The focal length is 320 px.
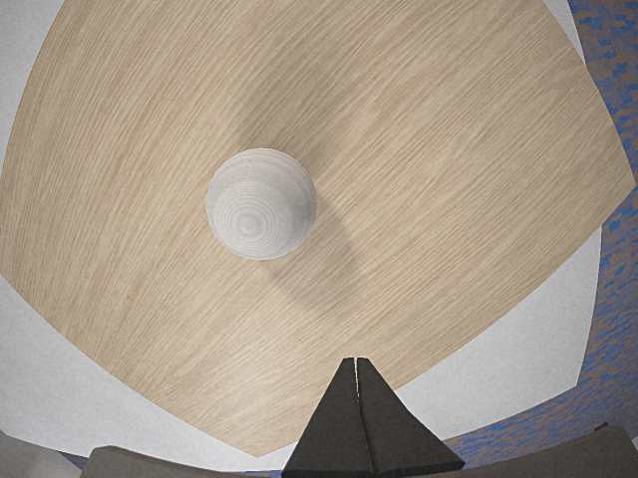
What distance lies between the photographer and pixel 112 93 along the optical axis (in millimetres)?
161

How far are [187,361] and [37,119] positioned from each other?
0.242m

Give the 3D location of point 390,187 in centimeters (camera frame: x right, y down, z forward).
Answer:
(4.2, -3.0, 18.3)

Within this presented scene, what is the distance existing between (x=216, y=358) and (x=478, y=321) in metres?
0.218

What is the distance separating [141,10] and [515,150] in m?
0.245

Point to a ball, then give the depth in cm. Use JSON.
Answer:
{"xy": [261, 204], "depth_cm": 13.3}

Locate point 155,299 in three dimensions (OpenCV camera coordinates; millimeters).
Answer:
(-130, 48, 229)

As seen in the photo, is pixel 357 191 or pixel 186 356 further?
pixel 186 356

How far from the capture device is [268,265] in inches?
8.26

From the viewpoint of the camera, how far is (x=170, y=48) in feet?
0.492

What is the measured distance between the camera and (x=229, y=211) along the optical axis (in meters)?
0.135

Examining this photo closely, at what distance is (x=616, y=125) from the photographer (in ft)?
2.525

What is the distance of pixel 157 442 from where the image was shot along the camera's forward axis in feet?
1.150

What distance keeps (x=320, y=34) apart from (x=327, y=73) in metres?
0.022

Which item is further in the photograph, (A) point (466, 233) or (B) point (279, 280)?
(B) point (279, 280)

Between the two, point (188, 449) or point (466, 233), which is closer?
point (466, 233)

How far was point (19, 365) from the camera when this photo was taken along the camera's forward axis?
12.51 inches

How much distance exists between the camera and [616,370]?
136.1 cm
